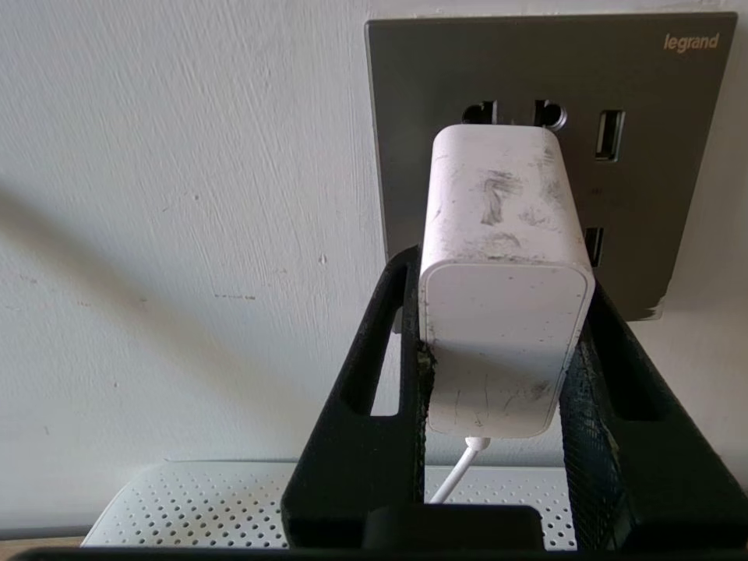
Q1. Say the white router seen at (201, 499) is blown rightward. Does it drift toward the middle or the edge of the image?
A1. the middle

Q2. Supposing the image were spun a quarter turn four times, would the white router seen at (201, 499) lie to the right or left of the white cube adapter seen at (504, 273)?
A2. left

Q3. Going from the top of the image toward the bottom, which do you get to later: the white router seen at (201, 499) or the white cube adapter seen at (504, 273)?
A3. the white router

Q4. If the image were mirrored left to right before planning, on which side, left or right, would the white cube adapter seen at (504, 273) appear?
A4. left

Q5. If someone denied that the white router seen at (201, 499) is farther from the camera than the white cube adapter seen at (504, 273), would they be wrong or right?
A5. wrong

